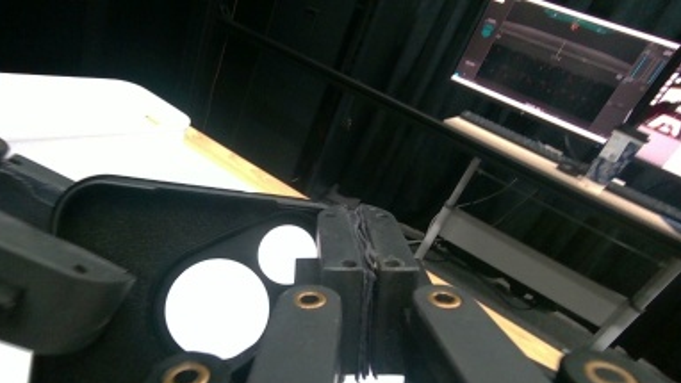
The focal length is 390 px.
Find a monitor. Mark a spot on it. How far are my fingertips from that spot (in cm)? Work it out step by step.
Where the fingertips would meet: at (349, 236), depth ≈ 11.2 cm
Monitor: at (558, 63), depth ≈ 135.3 cm
Forward = object depth − fingertip depth = 135.3 − 11.2 = 124.1 cm
Right of the fingertips ≈ 83.7 cm
Down from the fingertips ≈ -53.6 cm
Straight-line distance = √(forward² + right² + down²) = √(124.1² + 83.7² + (-53.6)²) = 159.0 cm
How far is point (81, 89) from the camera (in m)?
0.355
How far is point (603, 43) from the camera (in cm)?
128.4
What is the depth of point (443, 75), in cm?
188.9
